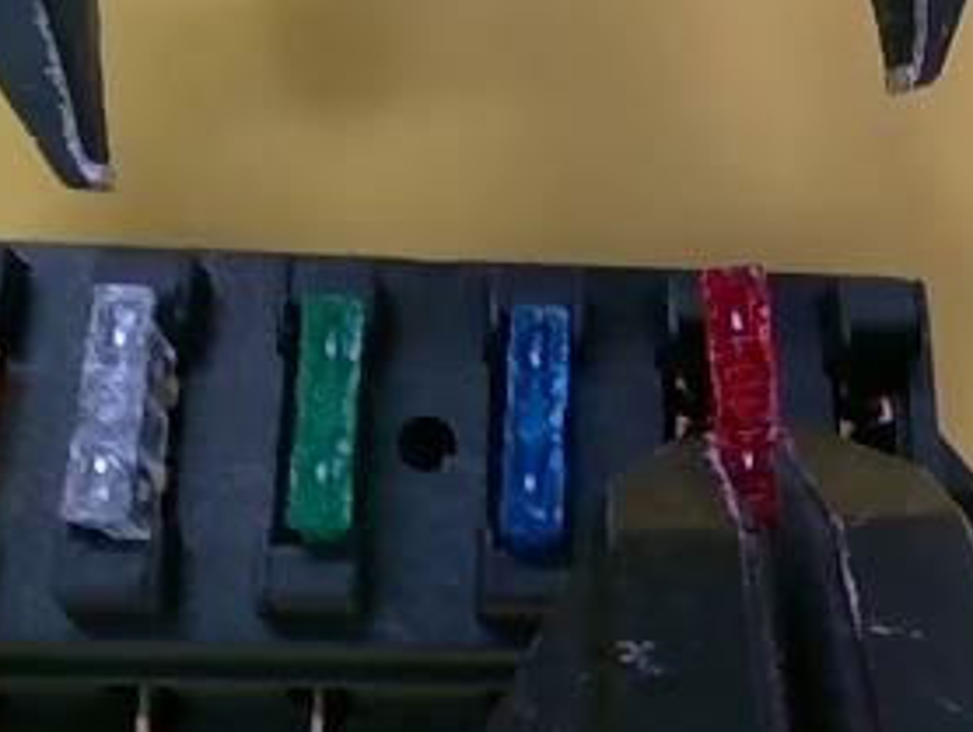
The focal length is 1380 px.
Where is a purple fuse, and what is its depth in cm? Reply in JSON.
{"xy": [537, 387], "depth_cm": 12.6}
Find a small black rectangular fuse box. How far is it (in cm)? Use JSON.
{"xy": [313, 597], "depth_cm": 11.9}
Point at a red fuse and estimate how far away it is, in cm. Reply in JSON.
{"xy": [740, 306], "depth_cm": 11.5}
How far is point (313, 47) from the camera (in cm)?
16.2
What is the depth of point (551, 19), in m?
0.168
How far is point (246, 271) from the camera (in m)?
0.133
